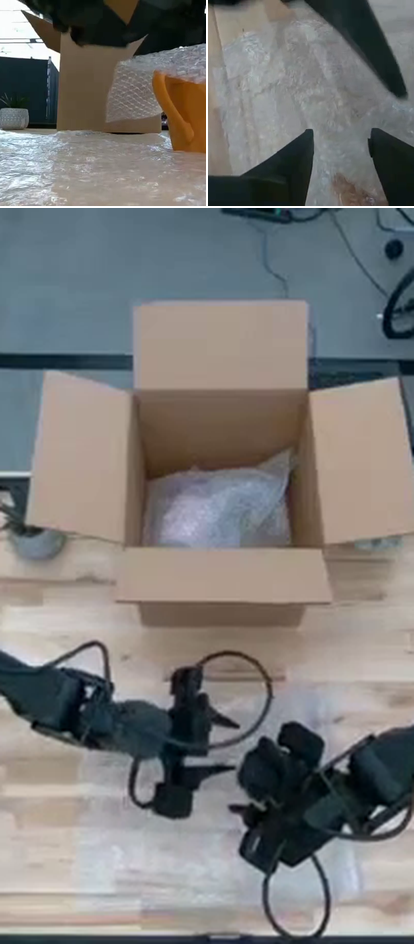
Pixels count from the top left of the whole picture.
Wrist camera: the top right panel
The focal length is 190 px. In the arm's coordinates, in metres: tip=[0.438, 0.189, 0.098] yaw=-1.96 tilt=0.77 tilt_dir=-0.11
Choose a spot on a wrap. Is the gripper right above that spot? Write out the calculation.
Wrap: pixel (340, 114)
Going straight down, the gripper lands at: (357, 153)
Gap right in the image ≈ -0.017 m
Gap up in the image ≈ 0.045 m
Image right, in the arm's axes = (cos(yaw), sin(yaw)) = (cos(-1.96), sin(-1.96)) = (-0.379, -0.925)
Image up, in the arm's axes = (-sin(yaw), cos(yaw)) = (0.925, -0.379)
Move = gap right × image right + gap up × image up = -0.017 × (-0.379, -0.925) + 0.045 × (0.925, -0.379) = (0.048, -0.001) m
Goal = tip + move = (0.438, 0.189) + (0.048, -0.001) = (0.486, 0.188) m
Length of the move = √(0.048² + (-0.001)²) = 0.048 m
Lined up (within 0.02 m)? 0.048 ≥ 0.02, so no
